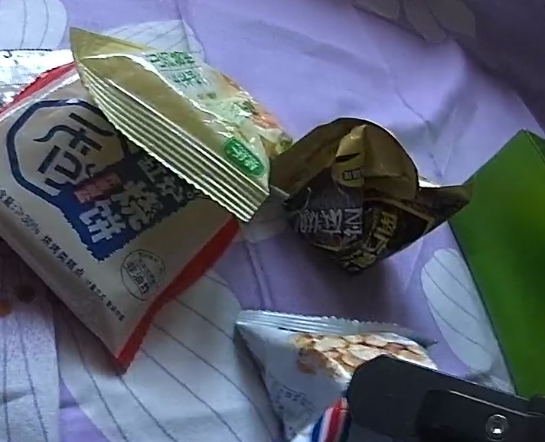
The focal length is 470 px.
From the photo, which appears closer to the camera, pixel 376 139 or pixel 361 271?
pixel 376 139

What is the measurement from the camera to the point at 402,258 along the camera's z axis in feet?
0.723

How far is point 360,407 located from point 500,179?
6.92 inches

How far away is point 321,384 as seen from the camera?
0.129 metres

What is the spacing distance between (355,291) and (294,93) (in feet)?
0.399

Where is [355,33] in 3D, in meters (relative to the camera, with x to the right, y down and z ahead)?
(0.066, -0.154, 0.356)

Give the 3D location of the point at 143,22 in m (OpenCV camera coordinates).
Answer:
(-0.067, -0.110, 0.233)

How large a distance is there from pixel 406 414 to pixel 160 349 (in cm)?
7.8

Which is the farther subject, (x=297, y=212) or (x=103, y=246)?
(x=297, y=212)

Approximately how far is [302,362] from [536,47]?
59.4 centimetres

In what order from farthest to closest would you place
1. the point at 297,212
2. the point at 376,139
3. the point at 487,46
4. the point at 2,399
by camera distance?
the point at 487,46 > the point at 297,212 > the point at 376,139 > the point at 2,399

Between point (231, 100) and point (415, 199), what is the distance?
8.0 cm

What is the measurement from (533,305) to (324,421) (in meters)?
0.148

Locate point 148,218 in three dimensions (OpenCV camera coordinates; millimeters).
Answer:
(-39, -2, 145)

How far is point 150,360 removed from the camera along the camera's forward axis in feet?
0.444

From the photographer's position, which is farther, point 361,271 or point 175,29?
point 175,29

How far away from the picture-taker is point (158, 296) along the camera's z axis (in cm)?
14.3

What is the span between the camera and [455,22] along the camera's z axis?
20.02 inches

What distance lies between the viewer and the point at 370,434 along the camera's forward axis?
0.113m

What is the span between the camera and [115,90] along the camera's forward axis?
13.9 centimetres

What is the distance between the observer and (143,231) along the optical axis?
0.466ft

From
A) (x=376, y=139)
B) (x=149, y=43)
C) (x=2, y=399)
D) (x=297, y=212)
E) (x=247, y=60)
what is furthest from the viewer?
(x=247, y=60)

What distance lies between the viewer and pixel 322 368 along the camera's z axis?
129 millimetres
